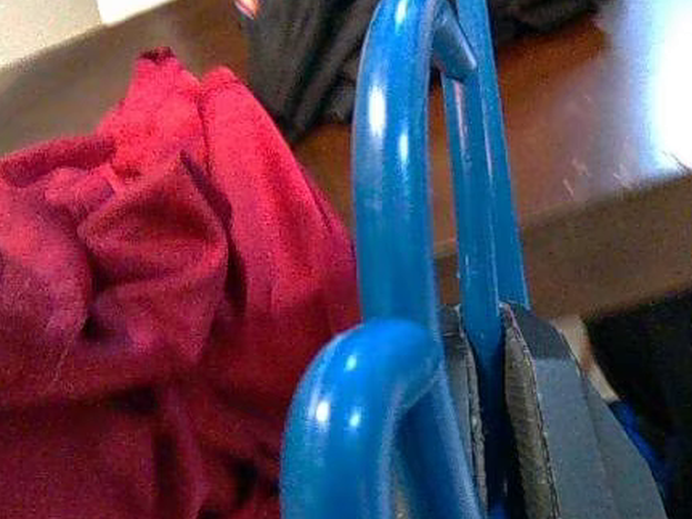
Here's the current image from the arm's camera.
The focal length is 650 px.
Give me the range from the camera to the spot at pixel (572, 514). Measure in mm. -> 64 millimeters
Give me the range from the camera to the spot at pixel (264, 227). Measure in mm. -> 270 millimeters
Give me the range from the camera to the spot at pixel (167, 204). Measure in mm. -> 258 millimeters
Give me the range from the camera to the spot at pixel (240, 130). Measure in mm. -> 339 millimeters
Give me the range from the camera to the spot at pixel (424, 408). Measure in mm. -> 61 millimeters
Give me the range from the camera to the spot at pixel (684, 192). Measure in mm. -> 236 millimeters
